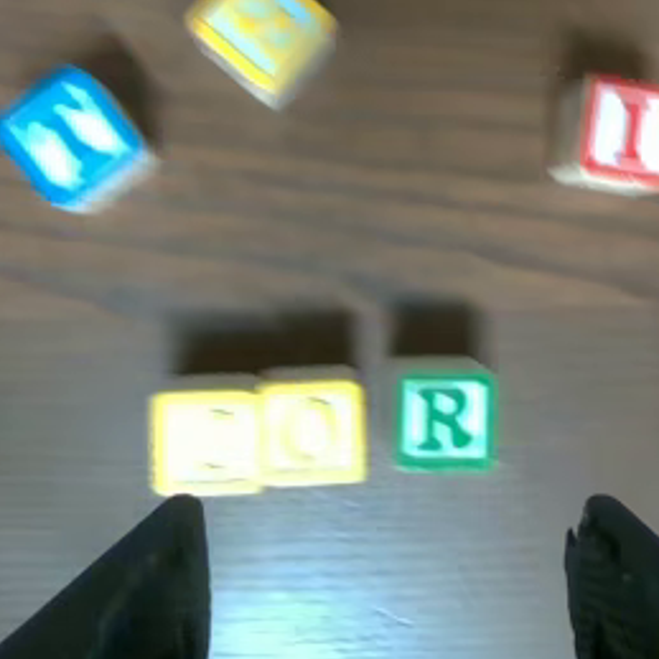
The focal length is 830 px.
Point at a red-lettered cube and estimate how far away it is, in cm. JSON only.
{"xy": [622, 115], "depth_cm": 25.2}
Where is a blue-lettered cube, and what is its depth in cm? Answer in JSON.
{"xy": [67, 136], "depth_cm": 23.5}
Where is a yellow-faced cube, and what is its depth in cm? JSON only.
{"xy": [260, 26], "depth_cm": 24.0}
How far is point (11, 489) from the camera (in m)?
0.26
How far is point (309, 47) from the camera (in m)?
0.24
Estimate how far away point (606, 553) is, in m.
0.08
